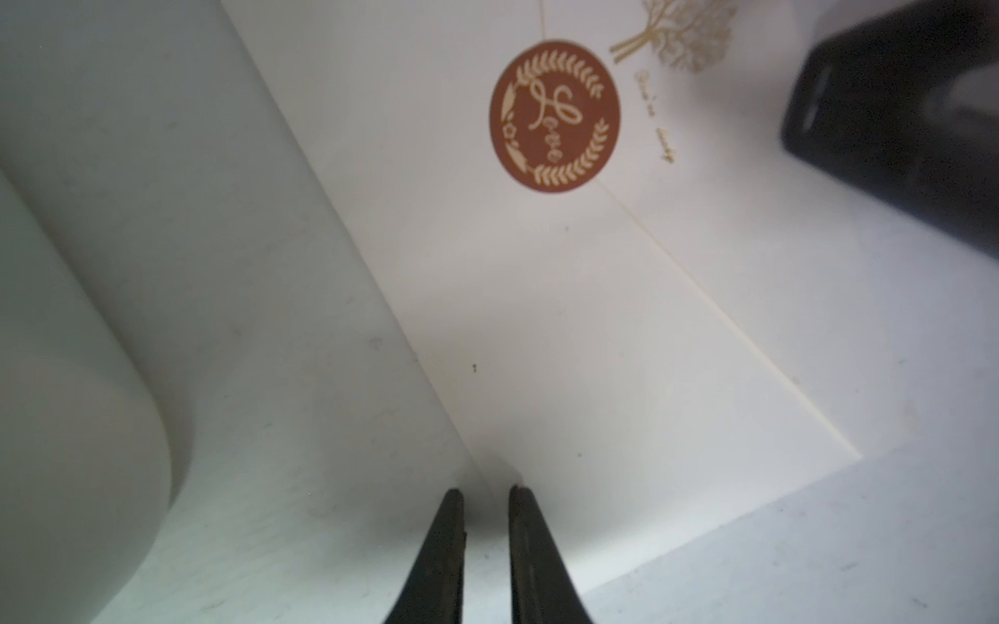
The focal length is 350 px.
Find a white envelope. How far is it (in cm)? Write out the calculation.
Location: (640, 323)
Endpoints: (388, 302), (779, 120)
Span in pixels = sqrt((779 - 388)^2 + (302 - 120)^2) = 431 px
True span: about 9.5 cm
Distance = focal length * true span / span in pixels = 350 * 9.5 / 431 = 7.7 cm
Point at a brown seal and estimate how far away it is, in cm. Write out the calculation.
Location: (556, 107)
Endpoints: (494, 147), (614, 87)
Span in pixels = sqrt((614 - 494)^2 + (147 - 87)^2) = 134 px
True span: about 2.8 cm
Distance = focal length * true span / span in pixels = 350 * 2.8 / 134 = 7.3 cm
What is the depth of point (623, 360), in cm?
8.6
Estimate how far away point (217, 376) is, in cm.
8.4
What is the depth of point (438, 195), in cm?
7.8
